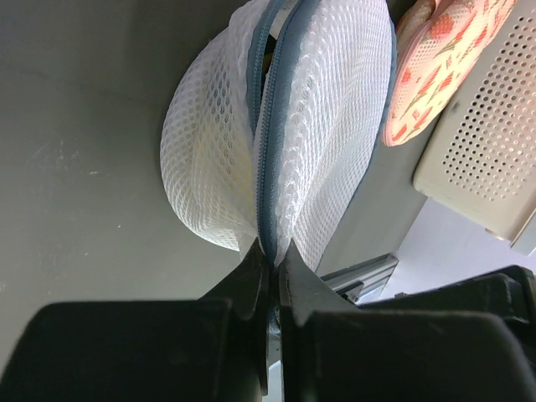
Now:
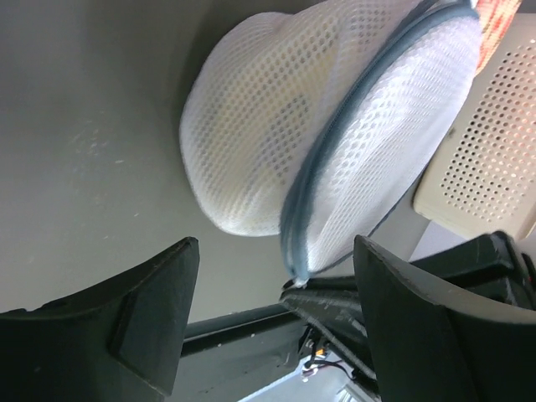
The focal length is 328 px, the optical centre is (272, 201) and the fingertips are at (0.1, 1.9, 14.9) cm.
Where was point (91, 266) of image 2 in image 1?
[72, 285]
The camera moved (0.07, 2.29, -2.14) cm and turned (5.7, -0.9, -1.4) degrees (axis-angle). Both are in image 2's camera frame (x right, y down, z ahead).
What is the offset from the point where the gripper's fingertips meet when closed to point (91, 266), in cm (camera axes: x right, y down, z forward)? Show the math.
In image 1: (72, 285)
Lens distortion: small
Corrected for the turn = (72, 285) rotated by (-5.7, 0.9, 1.4) degrees = (71, 315)
Shift in y = 315 − 266 = 49 px
Pixels from centre = 315 − 201 = 114 px
Depth = (focal length × move down − pixels from centre × move ahead) ÷ shift = (328 × 2.29 − 114 × (-2.14)) ÷ 49 = (751.12 − (-243.96)) ÷ 49 = 995.08 ÷ 49 = 20.3 cm
Right of the camera = (x − centre x) × depth ÷ focal length = (91 − 272) × 20.3 ÷ 328 = -11.2 cm
Down from the camera = (y − centre y) × depth ÷ focal length = (266 − 201) × 20.3 ÷ 328 = 4.0 cm
From the fingertips = (right, down, depth) − fingertips = (-11.2, 4.0, 20.3) − (0.1, 1.9, 14.9) = (-11.3, 2.1, 5.4) cm
If I closed now, would that point be between the fingertips? no
